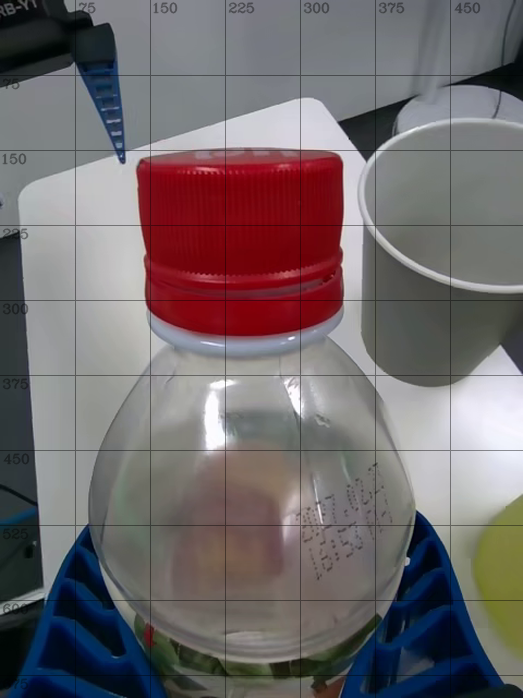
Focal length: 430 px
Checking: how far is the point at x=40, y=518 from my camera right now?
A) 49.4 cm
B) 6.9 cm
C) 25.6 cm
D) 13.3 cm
A) 49.4 cm
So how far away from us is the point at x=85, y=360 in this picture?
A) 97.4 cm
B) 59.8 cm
B) 59.8 cm
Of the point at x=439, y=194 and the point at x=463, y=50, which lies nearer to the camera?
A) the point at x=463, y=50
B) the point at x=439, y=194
B) the point at x=439, y=194
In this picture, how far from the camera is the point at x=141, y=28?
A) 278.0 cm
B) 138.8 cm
B) 138.8 cm
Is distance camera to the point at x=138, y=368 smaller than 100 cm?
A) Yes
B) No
A) Yes
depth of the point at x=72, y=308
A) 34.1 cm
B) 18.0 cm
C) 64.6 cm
C) 64.6 cm
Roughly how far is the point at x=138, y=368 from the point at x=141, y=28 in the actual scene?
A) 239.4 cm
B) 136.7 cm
B) 136.7 cm
